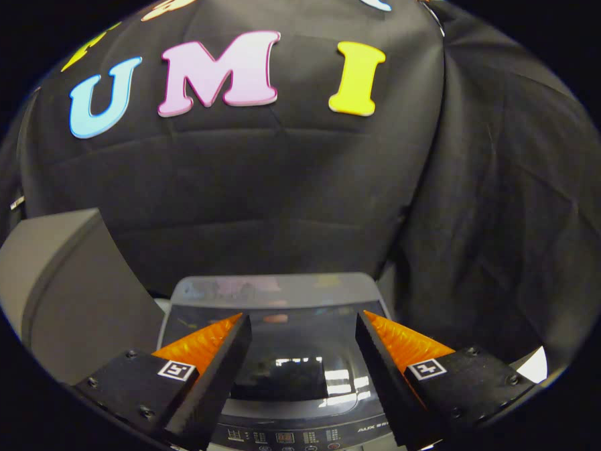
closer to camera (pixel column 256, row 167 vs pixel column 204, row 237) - Pixel column 256, row 167
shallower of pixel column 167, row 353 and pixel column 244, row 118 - Pixel column 167, row 353
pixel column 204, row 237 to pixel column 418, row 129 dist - 789 mm
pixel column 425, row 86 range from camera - 457 mm
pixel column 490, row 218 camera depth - 500 mm
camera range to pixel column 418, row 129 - 561 mm
